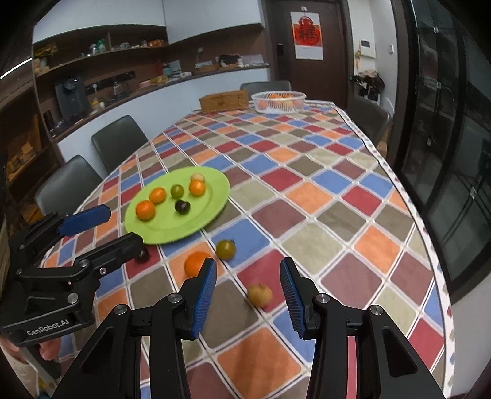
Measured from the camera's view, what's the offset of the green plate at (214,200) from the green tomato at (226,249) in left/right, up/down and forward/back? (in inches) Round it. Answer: 1 inch left, 3 inches up, 3 inches forward
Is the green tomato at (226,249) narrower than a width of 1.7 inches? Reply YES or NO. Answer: YES
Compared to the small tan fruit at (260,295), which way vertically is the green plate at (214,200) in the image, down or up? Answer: up
